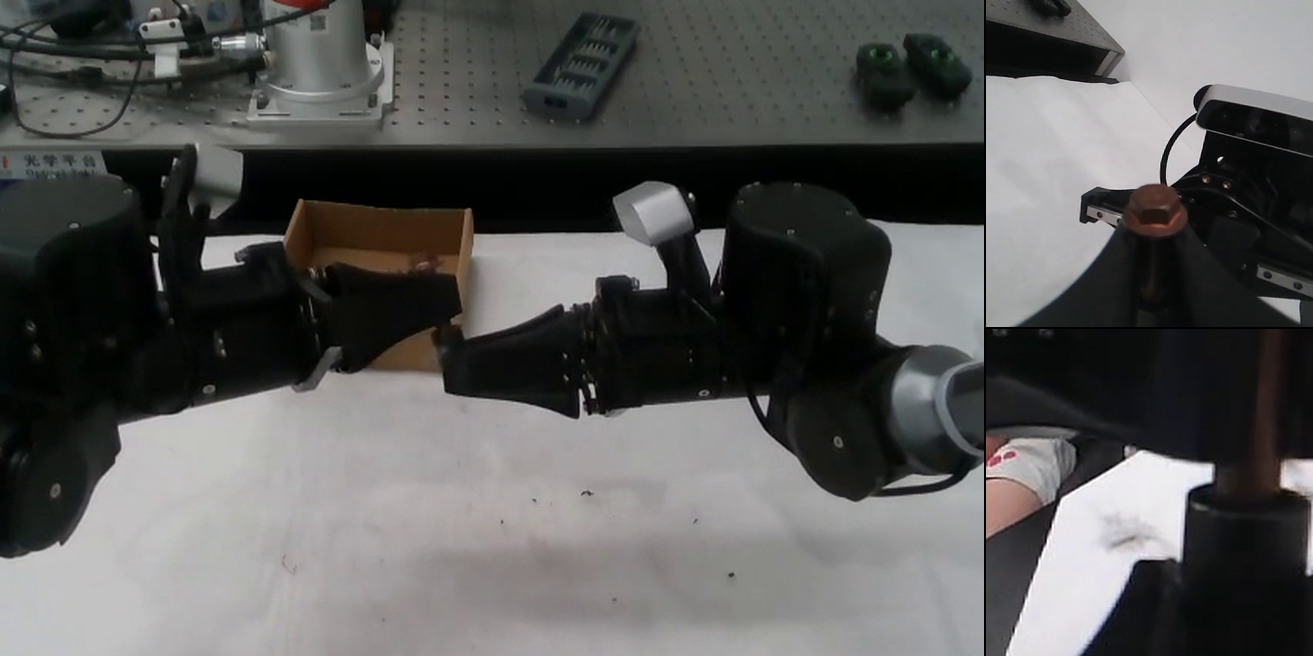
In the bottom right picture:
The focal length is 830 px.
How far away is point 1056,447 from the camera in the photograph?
1616 mm

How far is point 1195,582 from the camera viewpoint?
112mm

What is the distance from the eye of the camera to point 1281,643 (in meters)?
0.11

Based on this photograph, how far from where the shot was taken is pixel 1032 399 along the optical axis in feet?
0.41

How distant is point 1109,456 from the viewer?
5.301ft

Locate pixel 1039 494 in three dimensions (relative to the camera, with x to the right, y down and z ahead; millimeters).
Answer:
(-190, 3, 1477)

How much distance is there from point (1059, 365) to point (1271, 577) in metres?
0.04

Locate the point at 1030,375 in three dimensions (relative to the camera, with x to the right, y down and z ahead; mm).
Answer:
(-18, -17, 124)

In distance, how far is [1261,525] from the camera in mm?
107

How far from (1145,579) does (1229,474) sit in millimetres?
19

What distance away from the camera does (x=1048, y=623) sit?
547 millimetres

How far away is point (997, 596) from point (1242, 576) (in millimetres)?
543

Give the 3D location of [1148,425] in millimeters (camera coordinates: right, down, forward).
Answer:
(0, -9, 109)

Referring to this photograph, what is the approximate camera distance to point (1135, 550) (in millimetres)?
550

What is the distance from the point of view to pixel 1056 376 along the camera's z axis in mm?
121

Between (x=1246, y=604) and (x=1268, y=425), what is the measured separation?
0.078ft
